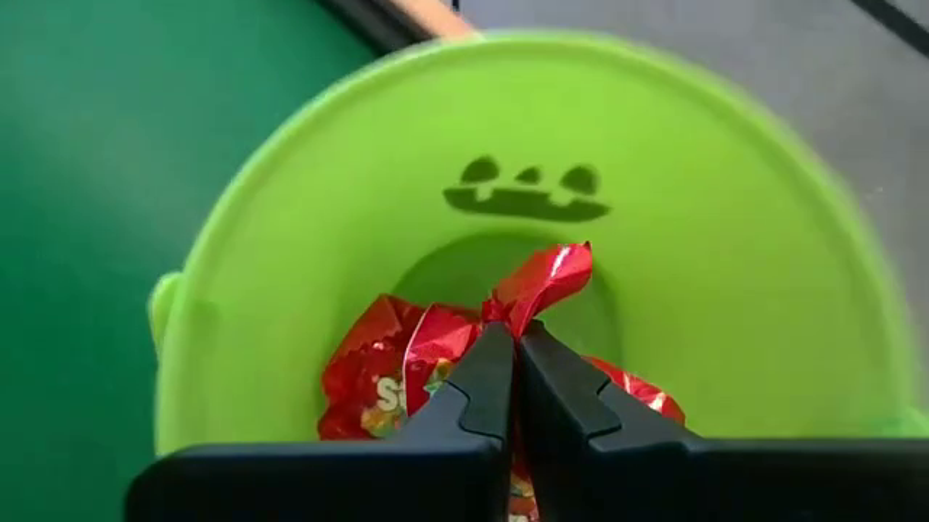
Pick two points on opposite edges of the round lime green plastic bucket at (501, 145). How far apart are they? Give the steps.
Physical span ≈ 13.5 cm
Opposite edges: (195, 246), (867, 231)
Apparent span = √((867 - 195)² + (246 - 231)²) = 672 px
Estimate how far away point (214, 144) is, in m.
0.22
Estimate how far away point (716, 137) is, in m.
0.11
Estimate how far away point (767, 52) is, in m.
1.22
